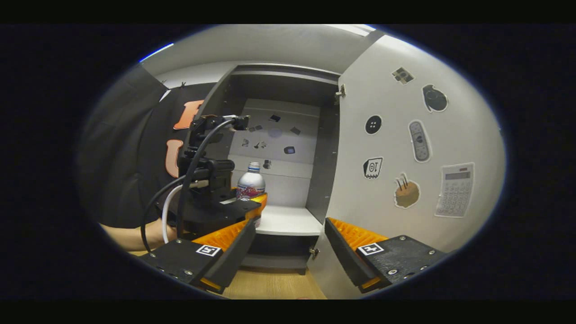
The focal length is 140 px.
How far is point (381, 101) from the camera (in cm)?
17.8
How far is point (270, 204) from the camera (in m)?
0.624
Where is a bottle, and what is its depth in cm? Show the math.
Position in the image: (250, 187)
Endpoints: (238, 180), (264, 180)
Apparent size = 264 − 238 = 26 px
Physical size ≈ 6.8 cm
Depth = focal length × physical size ÷ apparent size = 140 × 6.8 ÷ 26 = 36.6 cm
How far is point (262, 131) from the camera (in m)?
0.638
